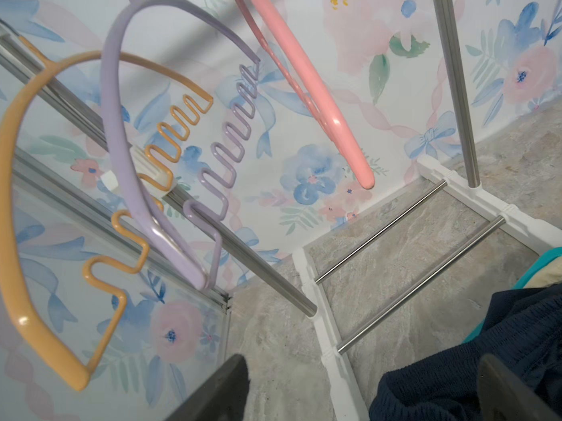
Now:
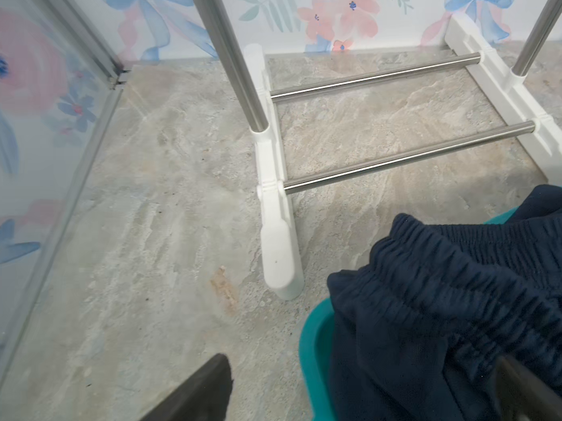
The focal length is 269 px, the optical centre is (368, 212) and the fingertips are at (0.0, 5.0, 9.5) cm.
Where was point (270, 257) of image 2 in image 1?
[340, 413]
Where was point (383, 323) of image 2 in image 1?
out of view
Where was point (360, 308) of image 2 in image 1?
out of view
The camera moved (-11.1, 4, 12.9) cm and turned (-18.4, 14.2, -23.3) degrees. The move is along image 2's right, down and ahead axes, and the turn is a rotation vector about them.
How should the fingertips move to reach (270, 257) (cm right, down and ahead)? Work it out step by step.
Match in image 1: (340, 413)
Lens distortion: small, but non-square pixels can throw off triangulation
Estimated depth ≈ 27.5 cm
Right of the camera ≈ -10.0 cm
Down from the camera ≈ 4.3 cm
Offset = (right, down, depth) - fingertips = (-10.0, 4.3, 27.5) - (0.0, 5.0, 9.5) = (-10.0, -0.7, 18.0) cm
Is that point where the fingertips would close? no
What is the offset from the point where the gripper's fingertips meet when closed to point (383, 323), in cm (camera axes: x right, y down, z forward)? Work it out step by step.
Match in image 1: out of view, so can't triangulate
Estimated depth ≈ 11.6 cm
Right of the camera ≈ 0.6 cm
Down from the camera ≈ 4.5 cm
Offset = (right, down, depth) - fingertips = (0.6, 4.5, 11.6) - (0.0, 5.0, 9.5) = (0.6, -0.5, 2.1) cm
Is that point where the fingertips would close? no
